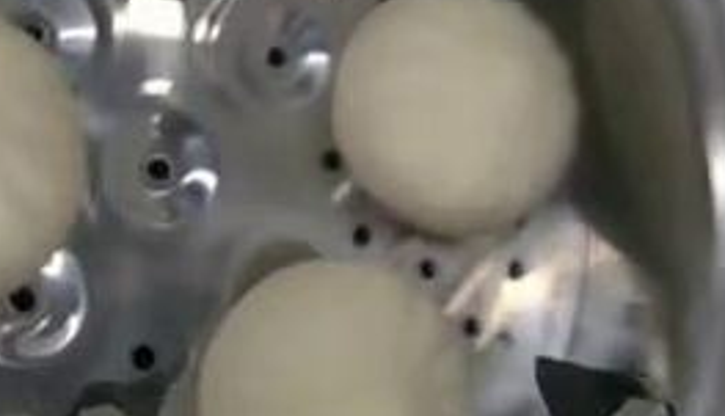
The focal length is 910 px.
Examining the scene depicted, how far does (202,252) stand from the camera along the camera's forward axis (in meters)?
0.258

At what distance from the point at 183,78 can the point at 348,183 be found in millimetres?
59

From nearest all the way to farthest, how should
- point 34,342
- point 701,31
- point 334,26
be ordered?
point 34,342, point 701,31, point 334,26

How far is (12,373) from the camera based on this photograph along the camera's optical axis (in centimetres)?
23.3

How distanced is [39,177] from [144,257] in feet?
0.172

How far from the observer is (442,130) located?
0.848 ft

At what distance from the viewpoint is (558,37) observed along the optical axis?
0.289 meters

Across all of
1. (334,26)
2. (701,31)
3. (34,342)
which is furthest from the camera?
(334,26)

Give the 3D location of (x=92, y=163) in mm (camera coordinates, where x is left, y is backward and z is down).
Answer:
(76, -250, -12)

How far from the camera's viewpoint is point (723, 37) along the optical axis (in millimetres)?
258

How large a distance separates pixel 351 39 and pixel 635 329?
0.392 feet

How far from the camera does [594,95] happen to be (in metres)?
0.283

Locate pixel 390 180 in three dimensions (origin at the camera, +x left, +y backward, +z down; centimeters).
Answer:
(-0.7, -26.3, -0.8)

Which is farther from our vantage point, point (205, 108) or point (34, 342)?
point (205, 108)

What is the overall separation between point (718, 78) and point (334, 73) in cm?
11.0

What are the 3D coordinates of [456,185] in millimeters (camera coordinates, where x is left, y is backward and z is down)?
(-26, -261, -6)

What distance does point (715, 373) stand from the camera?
0.236 m

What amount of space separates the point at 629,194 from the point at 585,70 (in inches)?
1.61

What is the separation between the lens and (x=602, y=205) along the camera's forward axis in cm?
28.8

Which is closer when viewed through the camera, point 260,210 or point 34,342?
point 34,342

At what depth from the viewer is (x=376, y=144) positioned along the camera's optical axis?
26.2 cm

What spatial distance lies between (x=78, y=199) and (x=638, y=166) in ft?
0.533

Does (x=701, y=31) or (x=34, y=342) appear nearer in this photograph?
(x=34, y=342)
